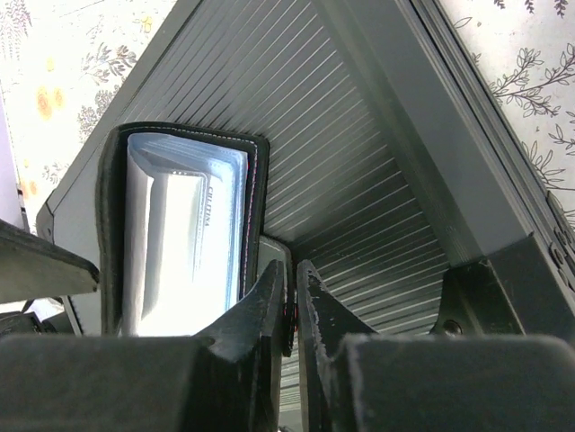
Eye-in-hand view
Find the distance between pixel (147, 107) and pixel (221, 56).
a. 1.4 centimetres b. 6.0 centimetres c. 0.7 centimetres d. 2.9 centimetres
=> b
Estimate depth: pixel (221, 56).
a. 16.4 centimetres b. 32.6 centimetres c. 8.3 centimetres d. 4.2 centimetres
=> a
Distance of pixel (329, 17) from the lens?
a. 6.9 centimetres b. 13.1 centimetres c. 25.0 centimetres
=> b
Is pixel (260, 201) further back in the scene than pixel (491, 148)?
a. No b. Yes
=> b
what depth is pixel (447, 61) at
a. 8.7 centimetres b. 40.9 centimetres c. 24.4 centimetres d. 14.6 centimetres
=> d
